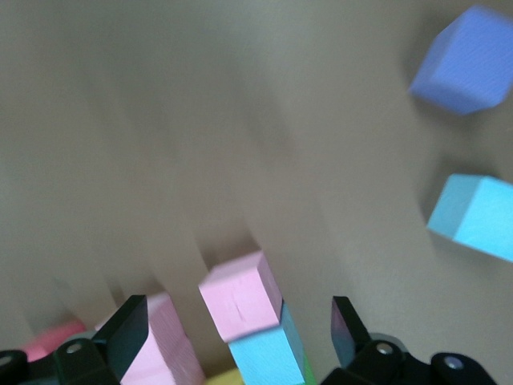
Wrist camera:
How far ahead of your fingertips is the pink block @ 239,290, counting only the way the gripper faces?
1) 0.079 metres
2) 0.138 metres
3) 0.239 metres
4) 0.413 metres
2)
Vertical offset of the light blue block @ 473,212 w.r.t. gripper axis, tool frame.
1) 0.038 metres up
2) 0.038 metres down
1)
Would the jaws have to travel up or down in the wrist-cam image to be aimed directly at the light blue cube @ 268,356?
1) up
2) down
2)
how much further forward from the gripper tips to the light blue block @ 473,212
1) 0.111 metres
2) 0.064 metres
3) 0.021 metres
4) 0.037 metres
1)
Relative to my fingertips, how far to the side is the light blue block @ 473,212?
1) 0.199 metres right
2) 0.199 metres left
1)
what depth is the light blue cube @ 268,356 at
1) 0.626 metres
2) 0.307 metres
2)
Sideways move to line up with the pink block @ 239,290, please.
0.009 metres left
how far sideways is the light blue cube @ 268,356 from the tool tip
0.019 metres right
